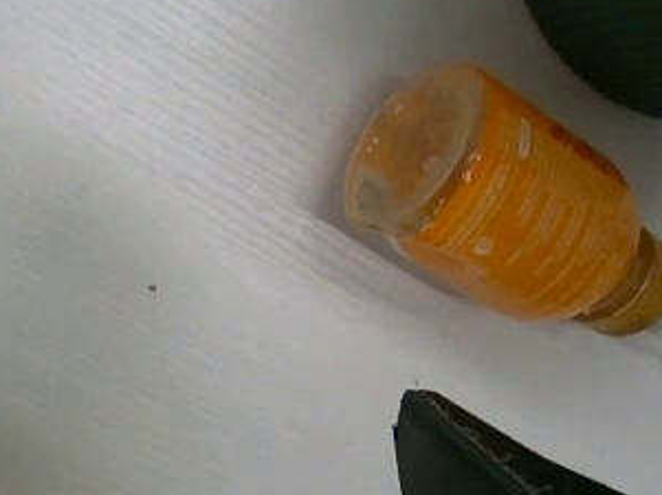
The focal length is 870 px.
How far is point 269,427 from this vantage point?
325 millimetres

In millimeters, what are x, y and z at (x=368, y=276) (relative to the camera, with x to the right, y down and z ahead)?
(13, 11, 329)

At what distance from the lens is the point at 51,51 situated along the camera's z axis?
0.948ft

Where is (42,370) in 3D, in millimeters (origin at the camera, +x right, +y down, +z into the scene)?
(-103, 44, 299)

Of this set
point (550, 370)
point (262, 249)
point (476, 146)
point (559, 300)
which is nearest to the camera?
point (476, 146)

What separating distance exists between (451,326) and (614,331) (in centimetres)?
5.7

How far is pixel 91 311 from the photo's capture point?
0.989 feet

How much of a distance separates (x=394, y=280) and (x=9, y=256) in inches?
5.58

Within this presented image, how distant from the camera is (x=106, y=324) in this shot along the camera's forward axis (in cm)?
30.3

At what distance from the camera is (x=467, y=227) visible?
26.2 cm

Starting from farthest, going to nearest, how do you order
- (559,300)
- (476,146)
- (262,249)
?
(262,249) → (559,300) → (476,146)

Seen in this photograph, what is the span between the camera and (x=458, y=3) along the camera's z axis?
1.074ft

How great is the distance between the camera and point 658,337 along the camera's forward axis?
1.198 feet

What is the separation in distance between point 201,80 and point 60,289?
0.292ft

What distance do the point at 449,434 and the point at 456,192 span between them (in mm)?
142

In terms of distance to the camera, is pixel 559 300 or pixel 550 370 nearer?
pixel 559 300

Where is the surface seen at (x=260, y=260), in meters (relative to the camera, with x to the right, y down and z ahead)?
(-0.026, 0.005, 0.317)

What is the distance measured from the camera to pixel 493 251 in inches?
10.58

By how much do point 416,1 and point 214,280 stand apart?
123 millimetres

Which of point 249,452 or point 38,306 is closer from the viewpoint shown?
point 38,306

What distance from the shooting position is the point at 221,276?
31.3cm

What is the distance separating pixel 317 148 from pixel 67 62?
0.307ft

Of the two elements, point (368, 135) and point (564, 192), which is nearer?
point (564, 192)
